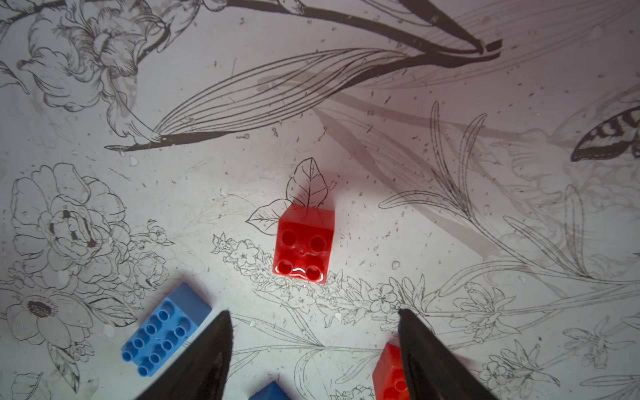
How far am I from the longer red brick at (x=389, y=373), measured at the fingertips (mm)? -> 105 millimetres.
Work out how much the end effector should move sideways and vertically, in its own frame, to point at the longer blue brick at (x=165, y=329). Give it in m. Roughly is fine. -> Left 0.11 metres; down 0.07 metres.
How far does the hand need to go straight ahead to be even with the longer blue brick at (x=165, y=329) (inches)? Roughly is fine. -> 2 inches.
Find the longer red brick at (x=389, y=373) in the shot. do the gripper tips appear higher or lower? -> Higher.
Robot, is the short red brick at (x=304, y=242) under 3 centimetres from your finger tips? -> No.
